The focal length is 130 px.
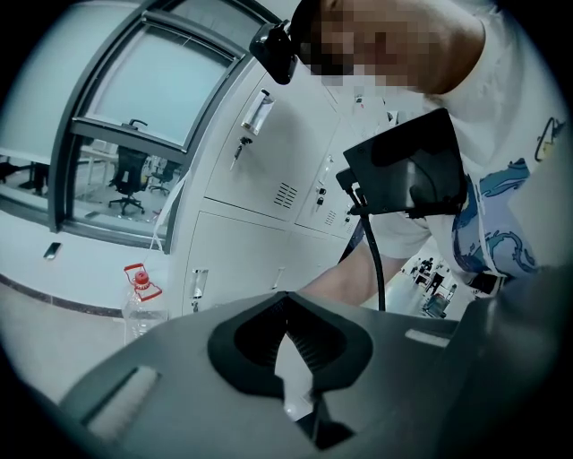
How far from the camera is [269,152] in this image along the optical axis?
29.2 centimetres

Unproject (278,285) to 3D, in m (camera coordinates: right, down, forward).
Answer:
(-0.028, 0.237, 0.532)

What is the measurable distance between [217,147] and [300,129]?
222 mm

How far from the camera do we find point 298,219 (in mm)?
445

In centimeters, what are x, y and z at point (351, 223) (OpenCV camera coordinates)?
(39.2, -2.8, 75.8)

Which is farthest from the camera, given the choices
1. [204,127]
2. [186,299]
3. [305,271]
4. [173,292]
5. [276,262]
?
[305,271]

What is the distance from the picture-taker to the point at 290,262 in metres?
0.516

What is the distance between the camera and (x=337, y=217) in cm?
61.2

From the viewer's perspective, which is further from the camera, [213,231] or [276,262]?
[276,262]

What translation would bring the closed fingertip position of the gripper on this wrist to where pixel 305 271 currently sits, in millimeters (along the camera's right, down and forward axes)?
(88, 153, 517)

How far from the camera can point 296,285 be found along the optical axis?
0.629 metres

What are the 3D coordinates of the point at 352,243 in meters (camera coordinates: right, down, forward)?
(0.586, 0.133, 1.113)

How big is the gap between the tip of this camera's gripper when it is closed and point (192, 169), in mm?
267

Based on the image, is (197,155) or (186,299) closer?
(197,155)

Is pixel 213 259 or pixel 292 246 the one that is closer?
pixel 213 259

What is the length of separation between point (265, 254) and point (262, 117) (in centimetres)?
36.5

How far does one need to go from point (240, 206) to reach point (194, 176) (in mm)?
119

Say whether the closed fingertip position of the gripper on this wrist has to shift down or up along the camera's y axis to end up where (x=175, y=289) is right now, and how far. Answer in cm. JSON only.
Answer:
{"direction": "down", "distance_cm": 10.3}

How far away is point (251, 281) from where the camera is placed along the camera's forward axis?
0.427 m

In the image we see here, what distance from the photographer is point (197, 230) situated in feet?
0.858

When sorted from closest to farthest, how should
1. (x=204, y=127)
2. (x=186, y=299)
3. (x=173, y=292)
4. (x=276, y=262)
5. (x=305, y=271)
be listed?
1. (x=204, y=127)
2. (x=173, y=292)
3. (x=186, y=299)
4. (x=276, y=262)
5. (x=305, y=271)

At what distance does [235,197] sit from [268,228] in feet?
0.429

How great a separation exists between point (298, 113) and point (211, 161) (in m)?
0.252

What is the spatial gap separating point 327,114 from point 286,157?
219 mm

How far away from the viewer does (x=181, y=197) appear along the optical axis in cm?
22.4

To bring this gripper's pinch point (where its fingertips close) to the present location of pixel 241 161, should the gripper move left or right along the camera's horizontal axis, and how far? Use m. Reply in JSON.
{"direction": "left", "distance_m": 0.102}

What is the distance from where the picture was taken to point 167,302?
0.269 m
